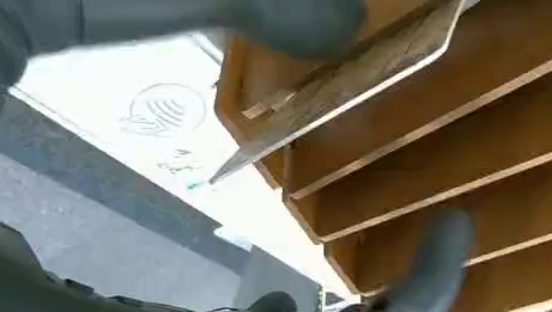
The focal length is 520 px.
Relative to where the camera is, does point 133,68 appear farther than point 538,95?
Yes

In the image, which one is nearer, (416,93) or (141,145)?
(416,93)

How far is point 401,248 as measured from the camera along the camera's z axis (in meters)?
0.183

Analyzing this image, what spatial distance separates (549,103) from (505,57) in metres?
0.022

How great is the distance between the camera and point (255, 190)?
0.305 m

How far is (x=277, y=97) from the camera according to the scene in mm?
158

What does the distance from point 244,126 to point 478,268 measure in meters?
0.100

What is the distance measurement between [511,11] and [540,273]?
0.288 ft

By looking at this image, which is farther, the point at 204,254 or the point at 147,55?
the point at 204,254

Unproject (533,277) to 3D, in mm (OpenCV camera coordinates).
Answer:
(90, 42, 168)

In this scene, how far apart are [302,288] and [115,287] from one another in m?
0.892

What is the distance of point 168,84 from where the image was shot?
21.2 cm

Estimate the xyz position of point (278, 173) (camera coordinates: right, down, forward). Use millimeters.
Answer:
(1, 6, 175)

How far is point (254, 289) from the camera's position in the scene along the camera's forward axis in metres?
1.445

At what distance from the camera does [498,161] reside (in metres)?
0.147

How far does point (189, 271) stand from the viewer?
1926mm

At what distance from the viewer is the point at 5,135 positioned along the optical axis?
1.439 metres

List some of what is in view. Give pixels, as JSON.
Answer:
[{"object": "card", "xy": [344, 81]}]
